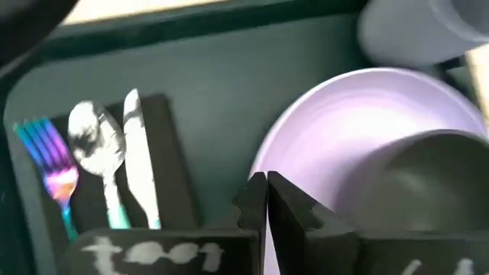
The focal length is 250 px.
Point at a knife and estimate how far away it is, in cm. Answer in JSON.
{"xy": [138, 167], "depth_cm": 21.4}
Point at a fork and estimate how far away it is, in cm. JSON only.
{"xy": [38, 134], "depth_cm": 20.6}
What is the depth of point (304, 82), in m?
0.24
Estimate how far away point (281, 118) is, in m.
0.20
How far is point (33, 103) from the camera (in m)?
0.21
